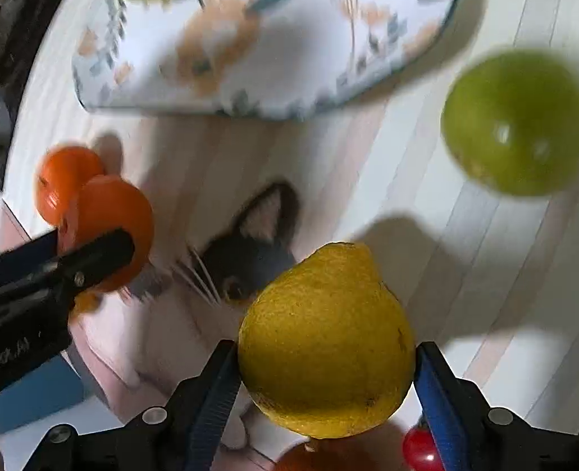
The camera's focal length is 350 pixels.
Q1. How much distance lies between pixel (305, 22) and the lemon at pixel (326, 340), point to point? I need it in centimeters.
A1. Approximately 14.9 cm.

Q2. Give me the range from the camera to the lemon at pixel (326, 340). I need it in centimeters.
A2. 9.4 cm, roughly.

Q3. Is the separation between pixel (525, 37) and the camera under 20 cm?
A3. yes

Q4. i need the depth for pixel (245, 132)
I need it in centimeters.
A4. That's 17.7 cm.

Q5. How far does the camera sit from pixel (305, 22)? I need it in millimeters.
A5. 152 mm from the camera.

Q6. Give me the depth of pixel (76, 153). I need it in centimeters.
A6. 20.3 cm from the camera.

